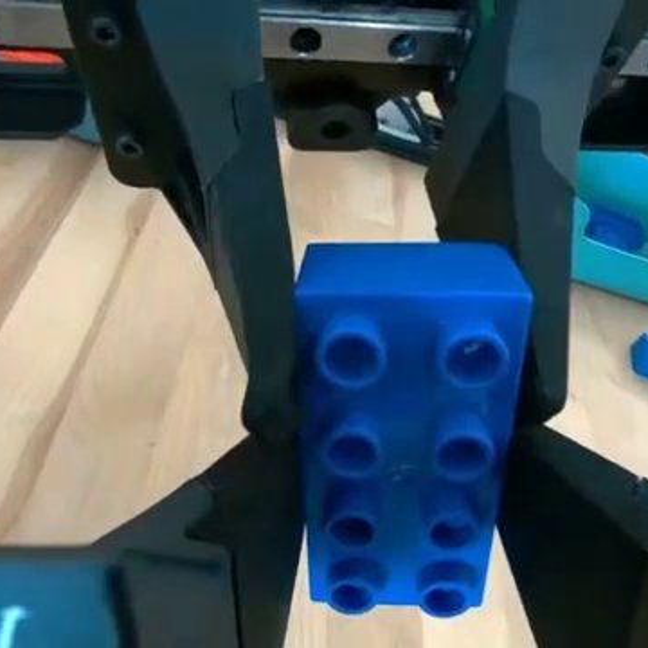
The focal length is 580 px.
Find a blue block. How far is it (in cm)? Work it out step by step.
Location: (413, 308)
Edges: (301, 430), (512, 430)
Apparent size = 512 - 301 = 211 px
Real size ≈ 3.1 cm
Distance = focal length × real size / apparent size = 580 × 3.1 / 211 = 8.5 cm
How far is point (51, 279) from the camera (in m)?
0.33
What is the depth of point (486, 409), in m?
0.08
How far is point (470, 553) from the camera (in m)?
0.10
